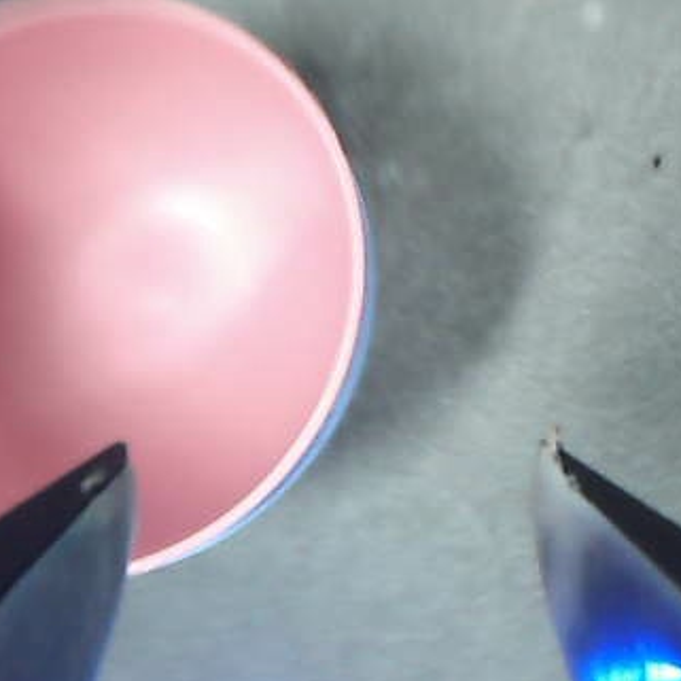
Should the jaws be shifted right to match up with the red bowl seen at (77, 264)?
no
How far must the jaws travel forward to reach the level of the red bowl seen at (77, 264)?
18.0 cm
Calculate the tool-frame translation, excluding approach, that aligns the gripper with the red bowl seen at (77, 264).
left 8.4 cm / down 3.5 cm
